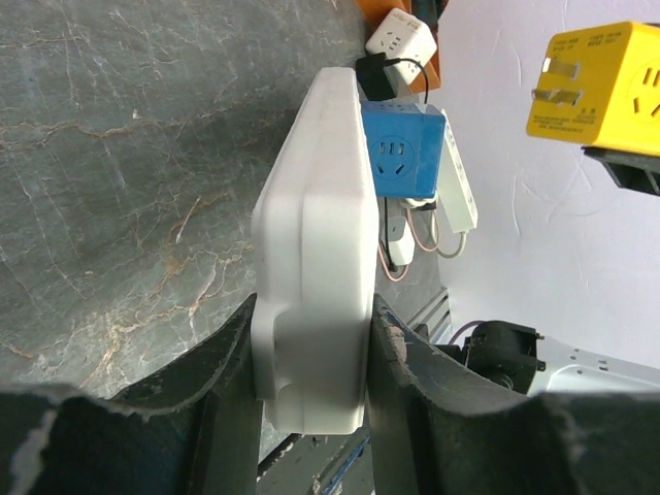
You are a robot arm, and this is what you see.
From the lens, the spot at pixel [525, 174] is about 76.5 cm away.
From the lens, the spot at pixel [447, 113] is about 80.4 cm away.
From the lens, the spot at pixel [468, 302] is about 83.0 cm away.
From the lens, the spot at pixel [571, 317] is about 76.3 cm away.
